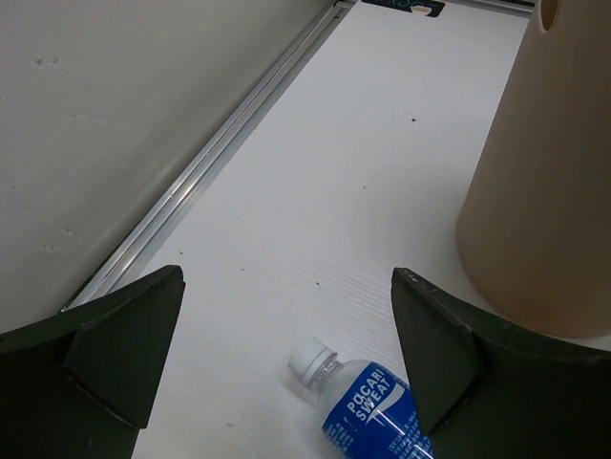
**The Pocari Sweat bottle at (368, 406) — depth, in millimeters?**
229 mm

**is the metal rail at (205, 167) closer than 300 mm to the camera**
No

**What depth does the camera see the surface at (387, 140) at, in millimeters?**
400 mm

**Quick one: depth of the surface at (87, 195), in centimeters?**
37.2 cm

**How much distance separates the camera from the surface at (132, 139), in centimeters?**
38.8 cm

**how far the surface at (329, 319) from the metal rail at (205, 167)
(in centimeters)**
23.3 cm

